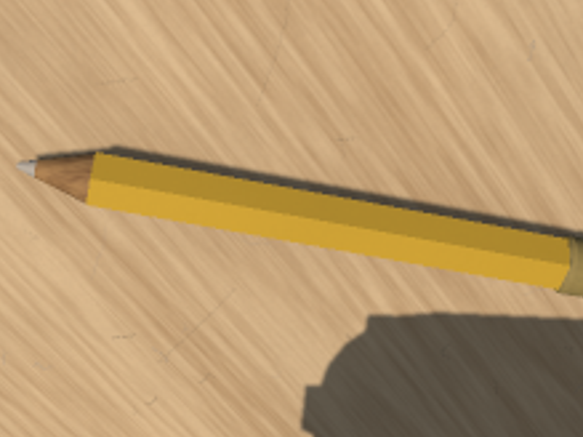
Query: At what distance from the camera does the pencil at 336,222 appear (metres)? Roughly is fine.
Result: Approximately 0.14 metres.
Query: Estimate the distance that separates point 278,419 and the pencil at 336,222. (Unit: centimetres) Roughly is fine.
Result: Approximately 5 centimetres.
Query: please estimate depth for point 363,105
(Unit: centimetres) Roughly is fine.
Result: Approximately 14 centimetres.
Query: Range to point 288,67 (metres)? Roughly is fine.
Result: Approximately 0.14 metres.
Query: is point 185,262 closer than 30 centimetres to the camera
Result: Yep.
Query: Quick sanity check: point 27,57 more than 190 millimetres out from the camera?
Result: Nope.
